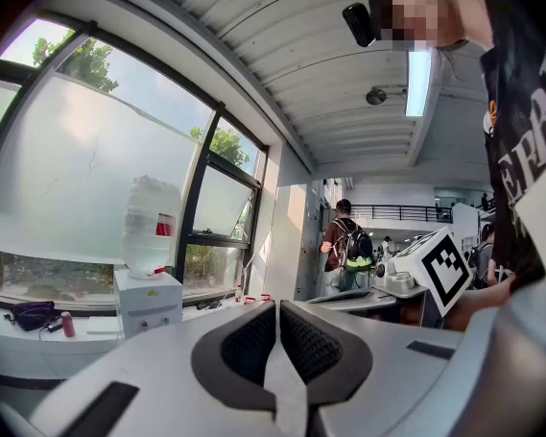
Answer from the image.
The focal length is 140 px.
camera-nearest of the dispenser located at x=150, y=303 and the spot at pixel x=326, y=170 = dispenser located at x=150, y=303
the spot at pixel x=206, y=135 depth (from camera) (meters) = 1.32
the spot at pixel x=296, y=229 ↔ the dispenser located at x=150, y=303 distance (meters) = 1.43
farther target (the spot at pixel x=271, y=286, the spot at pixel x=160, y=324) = spot at pixel x=271, y=286
